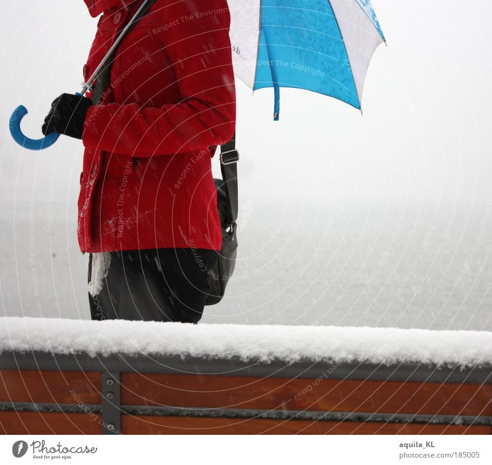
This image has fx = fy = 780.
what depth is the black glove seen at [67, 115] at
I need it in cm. It's 165.8 cm away.
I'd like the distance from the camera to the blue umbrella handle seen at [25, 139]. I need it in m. Estimated at 1.756 m.
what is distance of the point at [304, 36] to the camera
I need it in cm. The depth is 224.0 cm.
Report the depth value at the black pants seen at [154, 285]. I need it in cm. Approximately 170.7 cm.
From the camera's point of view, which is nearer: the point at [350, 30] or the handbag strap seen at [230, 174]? The handbag strap seen at [230, 174] is the nearer one.
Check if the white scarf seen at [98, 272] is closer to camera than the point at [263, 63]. yes
